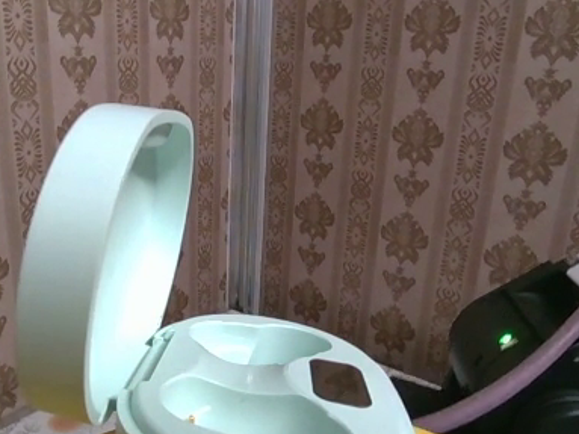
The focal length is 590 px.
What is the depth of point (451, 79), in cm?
70.4
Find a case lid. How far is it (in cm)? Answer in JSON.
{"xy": [103, 244], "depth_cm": 5.7}
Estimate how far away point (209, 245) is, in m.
0.909
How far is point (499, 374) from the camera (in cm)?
22.7
